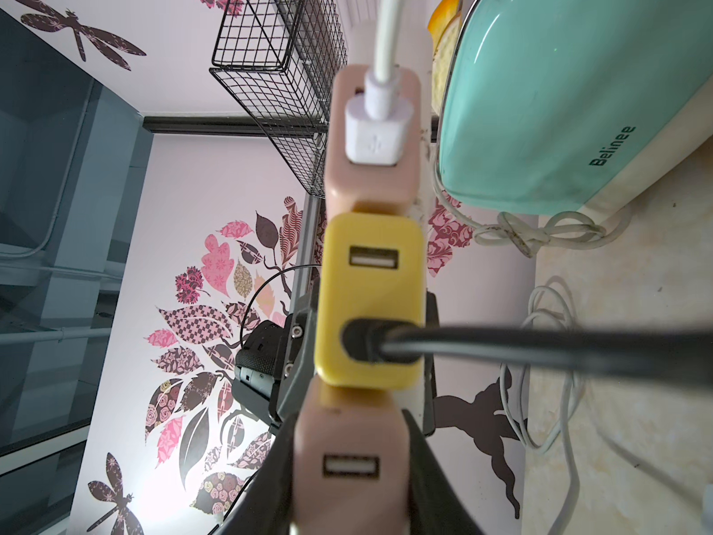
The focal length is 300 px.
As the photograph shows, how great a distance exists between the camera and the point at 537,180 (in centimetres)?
30.2

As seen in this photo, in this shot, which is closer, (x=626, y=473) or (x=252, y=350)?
(x=252, y=350)

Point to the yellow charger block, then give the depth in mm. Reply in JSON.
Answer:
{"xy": [370, 297], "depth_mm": 71}

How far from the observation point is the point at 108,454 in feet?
2.251

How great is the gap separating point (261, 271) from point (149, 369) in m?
0.348

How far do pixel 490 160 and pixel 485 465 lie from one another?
0.531m

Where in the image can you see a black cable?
[575, 351]

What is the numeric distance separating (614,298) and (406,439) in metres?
0.360

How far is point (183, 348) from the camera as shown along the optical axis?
688 mm

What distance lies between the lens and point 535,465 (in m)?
0.460

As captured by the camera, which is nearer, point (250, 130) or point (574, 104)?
point (574, 104)

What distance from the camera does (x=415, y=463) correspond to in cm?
7.3

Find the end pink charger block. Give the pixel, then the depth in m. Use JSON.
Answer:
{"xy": [350, 445], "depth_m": 0.066}

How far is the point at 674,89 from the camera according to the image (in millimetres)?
206

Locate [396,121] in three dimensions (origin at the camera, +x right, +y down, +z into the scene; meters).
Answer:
(0.009, -0.033, 0.072)

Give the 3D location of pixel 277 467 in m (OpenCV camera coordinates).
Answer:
(-0.019, 0.043, 0.071)

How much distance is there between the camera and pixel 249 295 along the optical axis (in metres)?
0.678

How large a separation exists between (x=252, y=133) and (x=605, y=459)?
0.785 m

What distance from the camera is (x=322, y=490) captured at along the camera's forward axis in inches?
2.56
